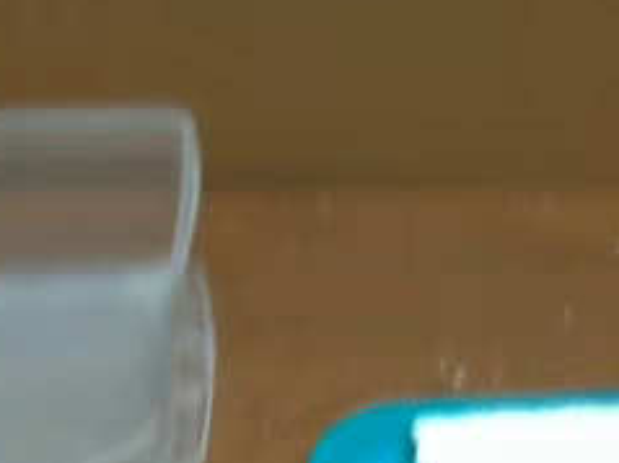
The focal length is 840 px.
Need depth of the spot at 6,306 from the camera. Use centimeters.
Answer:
29.4 cm
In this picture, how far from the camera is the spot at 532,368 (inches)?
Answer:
16.8 in
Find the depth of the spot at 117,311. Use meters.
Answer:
0.300 m
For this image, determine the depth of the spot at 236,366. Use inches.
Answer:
16.9 in
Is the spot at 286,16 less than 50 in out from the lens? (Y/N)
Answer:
Y
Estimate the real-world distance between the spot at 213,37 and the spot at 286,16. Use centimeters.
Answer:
5.2 cm
